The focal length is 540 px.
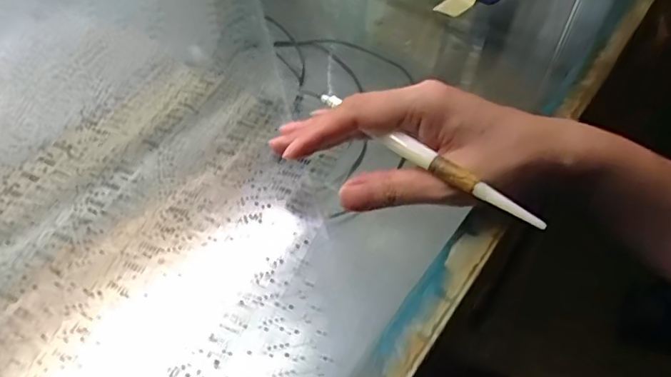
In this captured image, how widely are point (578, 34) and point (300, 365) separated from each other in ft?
2.038

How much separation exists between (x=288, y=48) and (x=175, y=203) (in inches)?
16.35

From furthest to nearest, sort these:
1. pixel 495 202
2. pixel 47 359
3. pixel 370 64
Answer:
pixel 370 64
pixel 495 202
pixel 47 359

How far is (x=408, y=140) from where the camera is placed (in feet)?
0.921

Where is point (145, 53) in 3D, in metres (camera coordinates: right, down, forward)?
(-0.133, -0.095, 0.381)

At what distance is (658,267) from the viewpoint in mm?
328

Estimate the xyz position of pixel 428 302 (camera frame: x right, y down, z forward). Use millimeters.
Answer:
(46, 57, 271)

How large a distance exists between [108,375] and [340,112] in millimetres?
163

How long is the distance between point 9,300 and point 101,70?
17.7 centimetres

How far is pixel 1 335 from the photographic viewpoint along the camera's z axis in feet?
0.774

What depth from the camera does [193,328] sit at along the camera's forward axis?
248 mm

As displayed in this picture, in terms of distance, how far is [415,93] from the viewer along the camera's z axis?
10.88 inches

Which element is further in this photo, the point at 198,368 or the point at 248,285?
the point at 248,285

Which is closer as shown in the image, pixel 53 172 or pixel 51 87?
pixel 53 172

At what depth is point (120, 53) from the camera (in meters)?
0.380

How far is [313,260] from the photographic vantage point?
275mm

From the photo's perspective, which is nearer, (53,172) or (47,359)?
(47,359)

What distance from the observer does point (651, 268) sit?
0.331 m

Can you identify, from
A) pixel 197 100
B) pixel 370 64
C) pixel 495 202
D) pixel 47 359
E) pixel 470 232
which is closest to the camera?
pixel 47 359

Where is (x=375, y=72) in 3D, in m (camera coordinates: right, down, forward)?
(0.049, -0.141, 0.662)

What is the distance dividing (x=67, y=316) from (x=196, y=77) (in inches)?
7.14

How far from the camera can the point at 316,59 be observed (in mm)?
675

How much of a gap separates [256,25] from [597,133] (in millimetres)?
453
